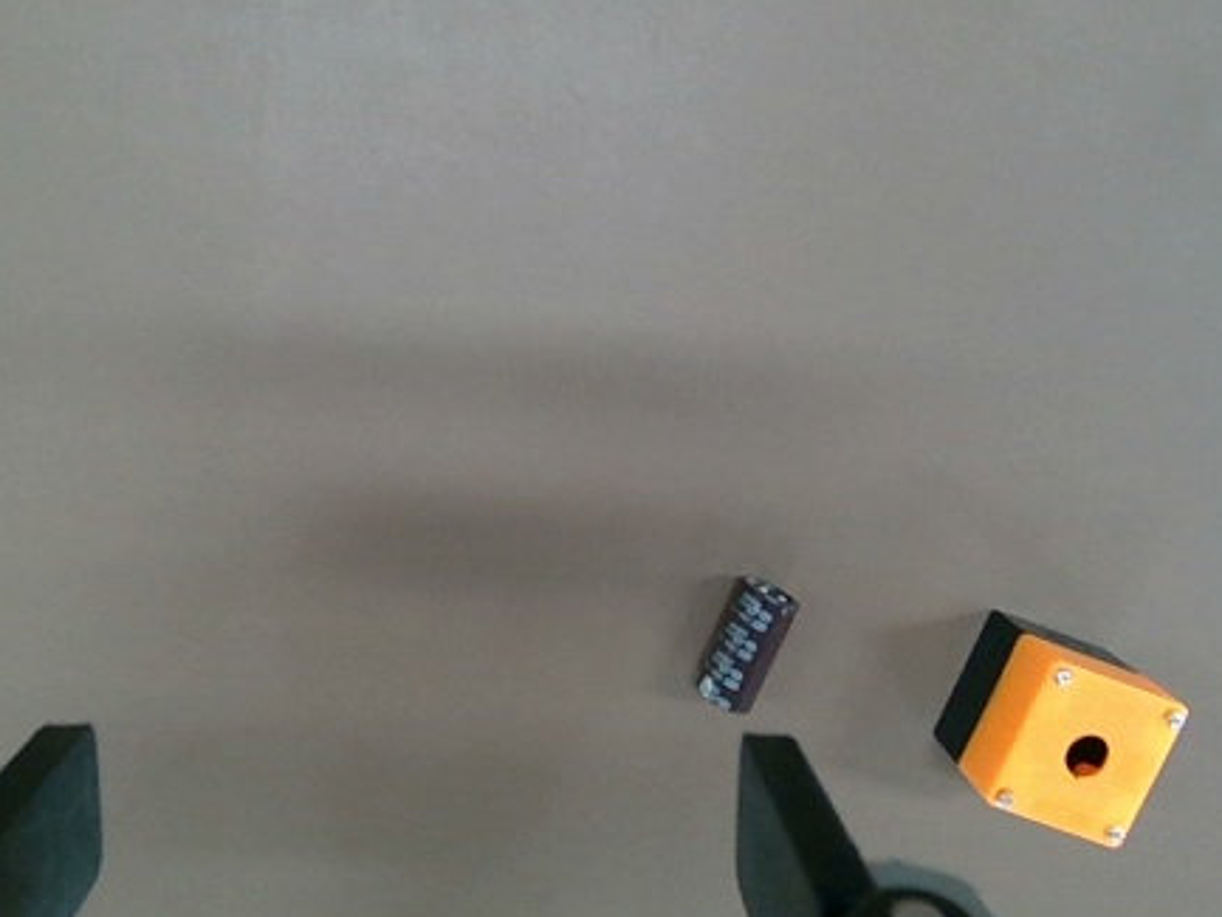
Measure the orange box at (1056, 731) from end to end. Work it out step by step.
Actual span ≈ 9.0 cm
Edges: (1015, 814), (1097, 649)
Span in the image = √((1097 - 1015)² + (814 - 649)²) = 184 px
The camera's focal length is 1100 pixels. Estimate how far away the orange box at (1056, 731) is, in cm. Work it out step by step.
Depth = focal length · actual span / span in the image = 1100 · 9.0 / 184 = 53.8 cm
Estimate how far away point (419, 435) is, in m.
0.54
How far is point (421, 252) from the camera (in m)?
0.53
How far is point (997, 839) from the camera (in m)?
0.59
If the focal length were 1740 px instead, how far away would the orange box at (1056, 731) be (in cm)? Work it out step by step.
Depth = focal length · actual span / span in the image = 1740 · 9.0 / 184 = 85.1 cm
